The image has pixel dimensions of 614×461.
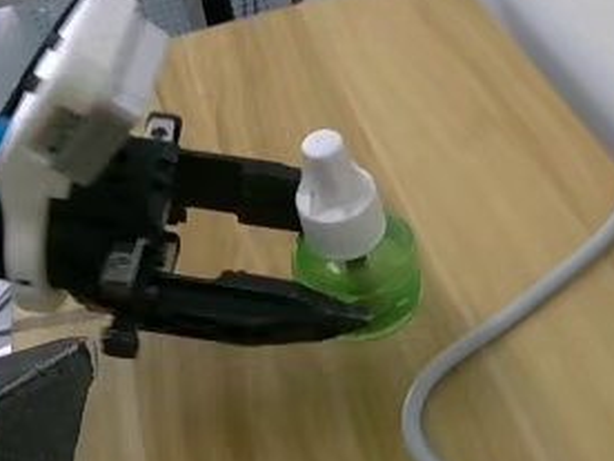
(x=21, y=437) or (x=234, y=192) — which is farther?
(x=234, y=192)

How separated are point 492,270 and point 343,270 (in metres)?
0.077

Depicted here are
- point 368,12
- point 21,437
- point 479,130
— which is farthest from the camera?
point 368,12

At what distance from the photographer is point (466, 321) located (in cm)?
35.6

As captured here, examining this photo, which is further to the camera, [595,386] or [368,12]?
[368,12]

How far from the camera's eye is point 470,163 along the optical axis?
1.428 feet

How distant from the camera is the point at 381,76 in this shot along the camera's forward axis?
51.1 centimetres

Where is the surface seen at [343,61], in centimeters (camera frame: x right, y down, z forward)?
(2.2, -10.1, 53.0)

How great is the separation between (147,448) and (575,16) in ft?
1.050

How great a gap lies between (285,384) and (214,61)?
0.273 meters

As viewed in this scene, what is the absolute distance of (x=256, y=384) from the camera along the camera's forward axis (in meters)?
0.344

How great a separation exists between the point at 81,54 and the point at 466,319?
0.623ft

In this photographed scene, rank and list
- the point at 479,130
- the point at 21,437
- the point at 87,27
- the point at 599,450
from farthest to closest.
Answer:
the point at 479,130
the point at 599,450
the point at 87,27
the point at 21,437

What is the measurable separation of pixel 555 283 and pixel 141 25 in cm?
19.9

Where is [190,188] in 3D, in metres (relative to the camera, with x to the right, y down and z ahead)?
(-0.045, -0.016, 0.336)

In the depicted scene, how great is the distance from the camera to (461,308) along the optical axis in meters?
0.361

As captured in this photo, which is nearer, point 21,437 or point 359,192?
point 21,437

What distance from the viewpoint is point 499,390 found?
329 mm

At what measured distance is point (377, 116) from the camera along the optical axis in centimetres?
47.8

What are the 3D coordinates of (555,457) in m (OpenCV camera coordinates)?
(0.088, 0.081, 0.304)

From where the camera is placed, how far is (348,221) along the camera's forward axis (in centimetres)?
32.5

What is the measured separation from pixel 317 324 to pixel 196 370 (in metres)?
0.073

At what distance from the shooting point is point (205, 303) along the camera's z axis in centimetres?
29.5
